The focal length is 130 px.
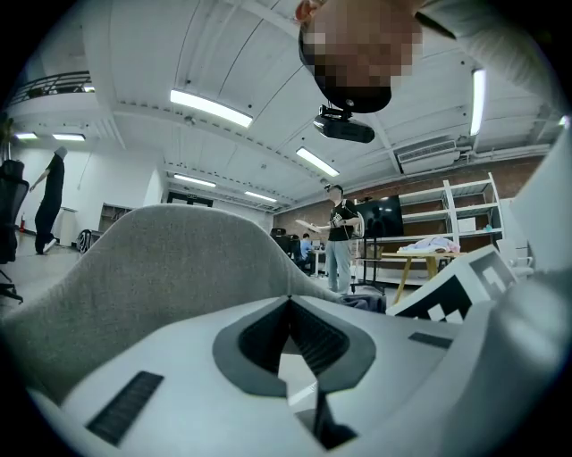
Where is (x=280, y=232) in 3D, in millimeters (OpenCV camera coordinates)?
(-140, 66, 2727)

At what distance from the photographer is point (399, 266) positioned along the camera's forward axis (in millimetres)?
2620

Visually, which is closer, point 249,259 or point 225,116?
point 249,259

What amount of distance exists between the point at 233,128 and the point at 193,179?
203.1cm

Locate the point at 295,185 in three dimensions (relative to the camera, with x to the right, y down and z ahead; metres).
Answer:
(0.284, -1.519, 4.511)

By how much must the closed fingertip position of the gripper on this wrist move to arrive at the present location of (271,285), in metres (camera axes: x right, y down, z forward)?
(-0.037, 0.051, 0.129)

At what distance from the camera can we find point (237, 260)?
229mm

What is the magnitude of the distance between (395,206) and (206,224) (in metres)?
2.826

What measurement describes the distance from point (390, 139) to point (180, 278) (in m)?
3.441

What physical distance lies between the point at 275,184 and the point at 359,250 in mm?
3355

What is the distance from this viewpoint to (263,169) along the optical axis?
3605 millimetres

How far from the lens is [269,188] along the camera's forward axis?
4916 millimetres

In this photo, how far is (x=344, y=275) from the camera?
5.944ft

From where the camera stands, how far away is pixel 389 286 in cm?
236.0

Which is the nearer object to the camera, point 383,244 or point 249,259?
point 249,259

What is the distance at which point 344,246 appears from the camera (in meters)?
1.829

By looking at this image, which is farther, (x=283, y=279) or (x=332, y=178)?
(x=332, y=178)

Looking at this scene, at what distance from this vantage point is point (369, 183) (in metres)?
3.384

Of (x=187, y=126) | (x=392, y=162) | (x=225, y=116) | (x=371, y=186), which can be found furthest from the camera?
(x=371, y=186)

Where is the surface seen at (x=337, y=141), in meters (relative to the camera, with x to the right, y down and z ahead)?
(1.027, -1.801, 2.389)

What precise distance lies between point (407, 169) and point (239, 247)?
3852 millimetres

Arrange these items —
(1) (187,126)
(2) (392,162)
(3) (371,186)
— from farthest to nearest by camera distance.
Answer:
1. (3) (371,186)
2. (2) (392,162)
3. (1) (187,126)

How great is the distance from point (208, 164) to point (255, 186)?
1.778 metres

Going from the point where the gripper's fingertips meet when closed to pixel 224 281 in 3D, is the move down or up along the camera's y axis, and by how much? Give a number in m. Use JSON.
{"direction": "down", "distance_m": 0.035}

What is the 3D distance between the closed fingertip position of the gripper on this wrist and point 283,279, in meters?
0.141

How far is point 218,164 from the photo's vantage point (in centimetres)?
335.7

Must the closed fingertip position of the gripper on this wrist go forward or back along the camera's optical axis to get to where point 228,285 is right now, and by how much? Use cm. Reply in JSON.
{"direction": "forward", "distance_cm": 10.0}
